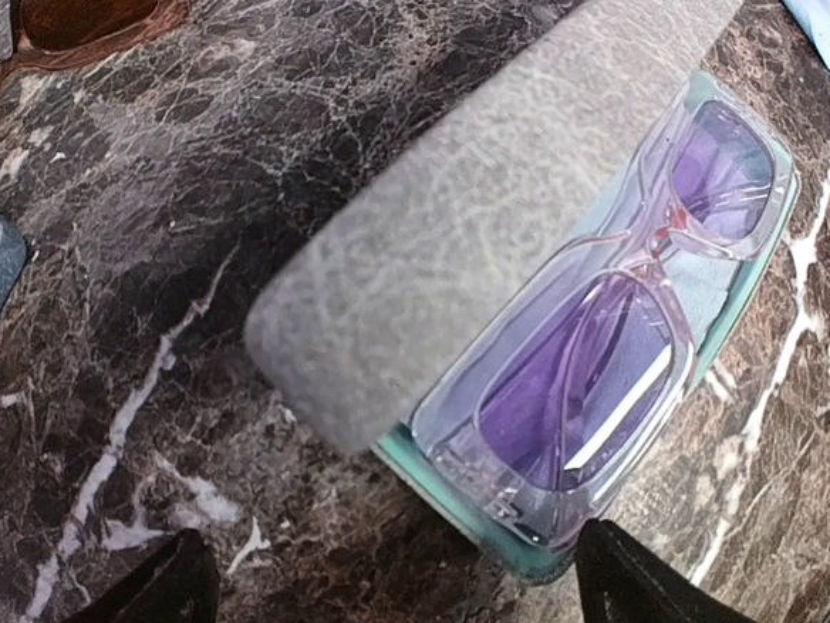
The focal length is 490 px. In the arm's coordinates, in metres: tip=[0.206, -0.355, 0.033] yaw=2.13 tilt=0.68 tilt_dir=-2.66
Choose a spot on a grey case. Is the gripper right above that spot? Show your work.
Grey case: at (388, 295)
Where the gripper would land: (393, 534)
Gap right in the picture ≈ -0.005 m
Gap up in the picture ≈ 0.040 m
Picture right, in the arm's axes = (cos(yaw), sin(yaw)) = (cos(2.13), sin(2.13)) = (-0.531, 0.848)
Picture up, in the arm's axes = (-sin(yaw), cos(yaw)) = (-0.848, -0.531)
Move = gap right · picture right + gap up · picture up = -0.005 · (-0.531, 0.848) + 0.040 · (-0.848, -0.531) = (-0.031, -0.025) m
Goal = tip + move = (0.206, -0.355) + (-0.031, -0.025) = (0.175, -0.380) m
Distance to move = √((-0.031)² + (-0.025)²) = 0.040 m
Lined up (within 0.02 m)? 0.040 ≥ 0.02, so no
